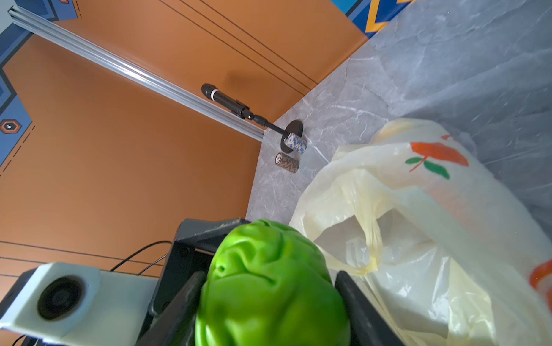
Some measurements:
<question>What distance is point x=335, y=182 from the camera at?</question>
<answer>22.5 centimetres</answer>
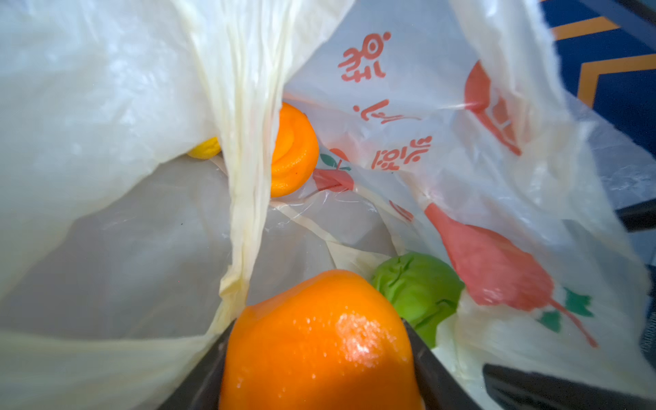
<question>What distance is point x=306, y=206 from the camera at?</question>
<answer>21.3 centimetres</answer>
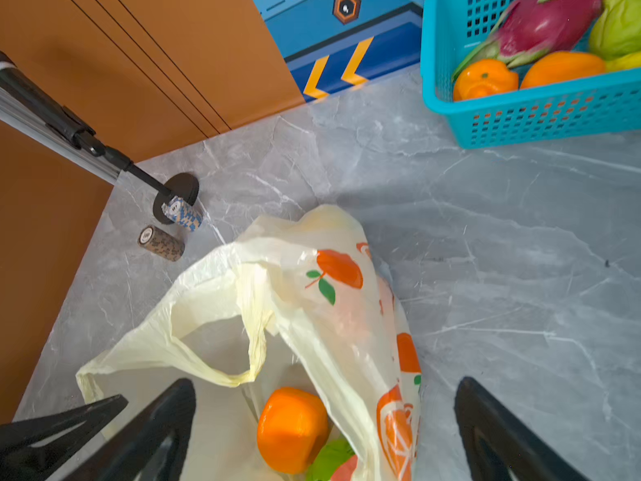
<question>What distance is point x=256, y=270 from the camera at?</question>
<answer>21.7 centimetres</answer>
